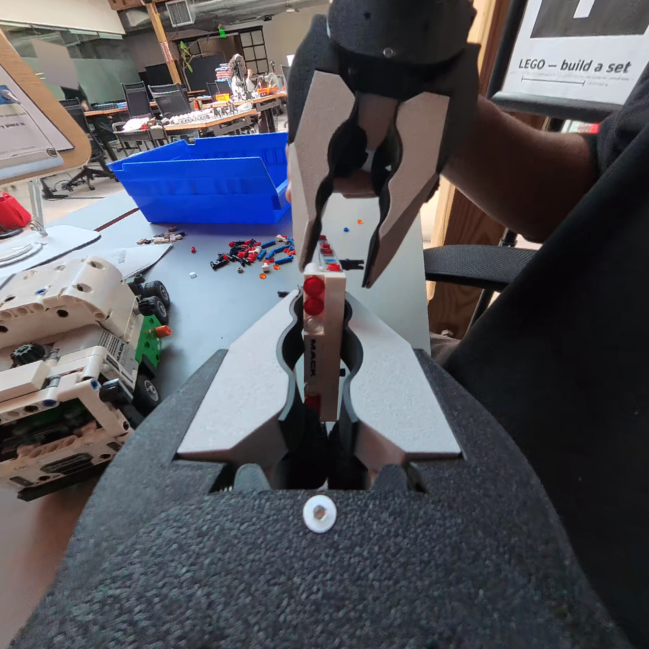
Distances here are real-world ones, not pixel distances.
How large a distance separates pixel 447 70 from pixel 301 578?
0.670 feet

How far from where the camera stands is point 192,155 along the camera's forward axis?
1.990ft

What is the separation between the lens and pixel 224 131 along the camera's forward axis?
9.872ft

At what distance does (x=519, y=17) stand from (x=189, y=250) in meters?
0.636

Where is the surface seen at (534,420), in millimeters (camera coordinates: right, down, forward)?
(124, 57, 161)

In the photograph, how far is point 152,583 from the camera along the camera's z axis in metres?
0.042

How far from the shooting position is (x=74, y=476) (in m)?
0.165

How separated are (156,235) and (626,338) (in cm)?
58.5

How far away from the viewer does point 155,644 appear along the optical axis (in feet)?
0.120

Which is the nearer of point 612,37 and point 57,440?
point 57,440

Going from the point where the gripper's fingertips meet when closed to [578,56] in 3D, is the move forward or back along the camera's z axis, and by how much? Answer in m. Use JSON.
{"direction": "forward", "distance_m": 0.239}

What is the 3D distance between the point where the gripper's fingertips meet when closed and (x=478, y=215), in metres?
0.767

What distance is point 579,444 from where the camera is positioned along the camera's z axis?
13.8cm

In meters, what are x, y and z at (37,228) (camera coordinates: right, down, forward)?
(-0.518, -0.173, 0.492)

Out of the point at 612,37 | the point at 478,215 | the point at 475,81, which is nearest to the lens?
the point at 475,81

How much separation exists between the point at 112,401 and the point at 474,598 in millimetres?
182

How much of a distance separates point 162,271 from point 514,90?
25.88 inches

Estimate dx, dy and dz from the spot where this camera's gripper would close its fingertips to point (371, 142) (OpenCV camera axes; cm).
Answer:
(3.1, -10.7, 2.9)

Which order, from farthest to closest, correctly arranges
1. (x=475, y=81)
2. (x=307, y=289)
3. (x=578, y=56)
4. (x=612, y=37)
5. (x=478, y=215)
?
(x=478, y=215) > (x=578, y=56) > (x=612, y=37) > (x=475, y=81) > (x=307, y=289)

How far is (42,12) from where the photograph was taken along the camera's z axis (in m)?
4.665

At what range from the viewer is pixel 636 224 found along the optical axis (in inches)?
5.94

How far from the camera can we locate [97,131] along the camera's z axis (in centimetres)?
381.7

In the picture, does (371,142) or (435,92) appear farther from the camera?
(371,142)

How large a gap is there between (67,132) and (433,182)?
0.586 metres

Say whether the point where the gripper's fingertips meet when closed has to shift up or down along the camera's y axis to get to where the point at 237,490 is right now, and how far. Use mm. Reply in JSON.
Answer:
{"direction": "down", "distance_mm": 50}

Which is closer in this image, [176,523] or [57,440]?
[176,523]

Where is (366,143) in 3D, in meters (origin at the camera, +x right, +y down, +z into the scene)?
(0.028, -0.121, 0.182)
